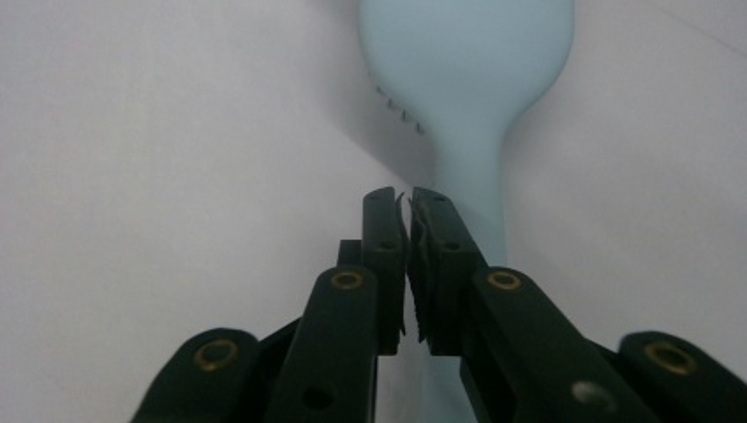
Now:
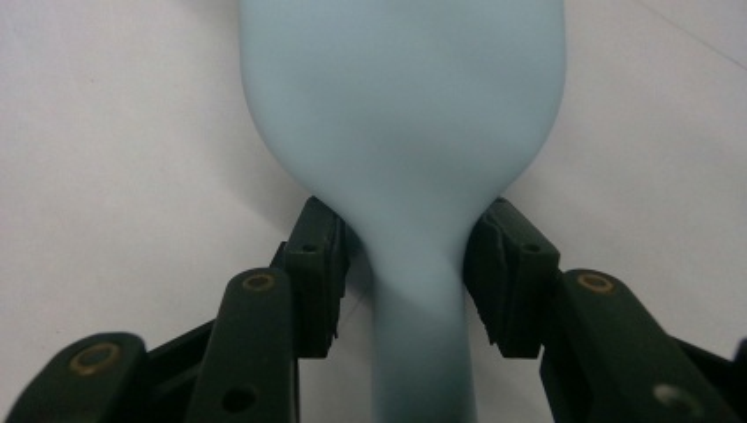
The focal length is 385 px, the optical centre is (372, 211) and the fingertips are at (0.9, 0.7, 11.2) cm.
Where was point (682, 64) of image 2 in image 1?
[680, 41]
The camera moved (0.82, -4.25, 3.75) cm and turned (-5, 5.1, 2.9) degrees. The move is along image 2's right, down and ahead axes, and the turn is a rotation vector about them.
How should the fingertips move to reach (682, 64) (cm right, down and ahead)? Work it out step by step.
In image 1: (680, 41)
Lens distortion: small
Corrected for the turn = (680, 41) rotated by (5, -5.1, -2.9) degrees = (630, -3)
Parallax in y = -3 − 64 = -67 px
Pixels from centre = -3 − 211 = -214 px
Depth = (focal length × move down − pixels from centre × move ahead) / parallax = (385 × (-4.25) − (-214) × 3.75) / (-67) = (-1636.25 − (-802.5)) / (-67) = -833.75 / (-67) = 12.4 cm
Right of the camera = (x − centre x) × depth / focal length = (682 − 372) × 12.4 / 385 = 10.0 cm
Down from the camera = (y − centre y) × depth / focal length = (64 − 211) × 12.4 / 385 = -4.7 cm
Offset = (right, down, depth) − fingertips = (10.0, -4.7, 12.4) − (0.9, 0.7, 11.2) = (9.1, -5.4, 1.2) cm
Would closing now pinch that exact spot? no
